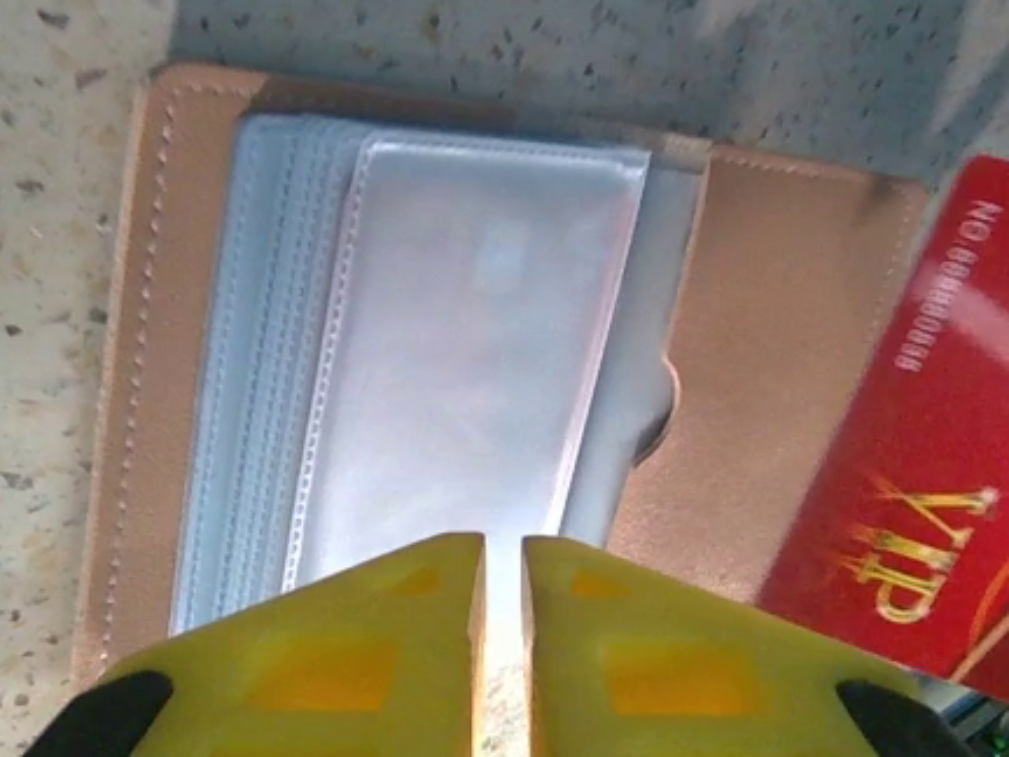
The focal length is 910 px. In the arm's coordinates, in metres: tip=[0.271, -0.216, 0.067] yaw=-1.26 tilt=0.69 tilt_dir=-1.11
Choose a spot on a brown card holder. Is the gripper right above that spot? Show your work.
Brown card holder: pixel (799, 244)
Spot straight below the gripper: (310, 411)
Gap right in the picture ~ 0.103 m
Gap up in the picture ~ 0.001 m
Picture right, in the arm's axes = (cos(yaw), sin(yaw)) = (cos(-1.26), sin(-1.26)) = (0.306, -0.952)
Picture up, in the arm's axes = (-sin(yaw), cos(yaw)) = (0.952, 0.306)
Move = gap right * picture right + gap up * picture up = 0.103 * (0.306, -0.952) + 0.001 * (0.952, 0.306) = (0.032, -0.098) m
New position = tip + move = (0.271, -0.216) + (0.032, -0.098) = (0.303, -0.314) m
Distance to move = sqrt(0.032**2 + (-0.098)**2) = 0.103 m
Lined up (within 0.02 m)? 0.103 >= 0.02, so no
